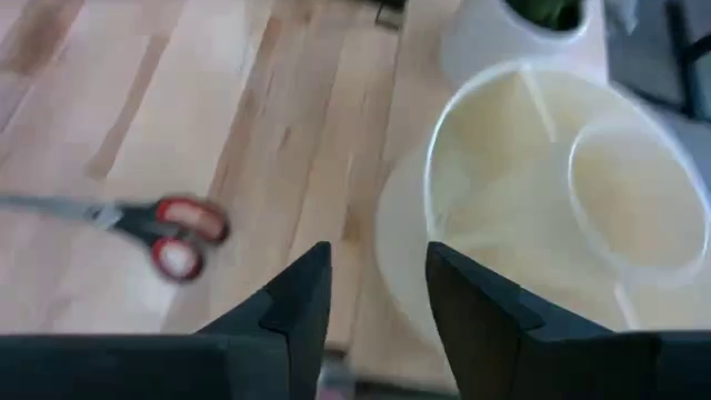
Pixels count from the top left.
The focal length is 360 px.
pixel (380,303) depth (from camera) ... 21.8 cm
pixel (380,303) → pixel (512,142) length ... 12.4 cm
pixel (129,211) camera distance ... 32.9 cm
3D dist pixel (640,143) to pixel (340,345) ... 28.2 cm
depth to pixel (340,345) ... 34.5 cm
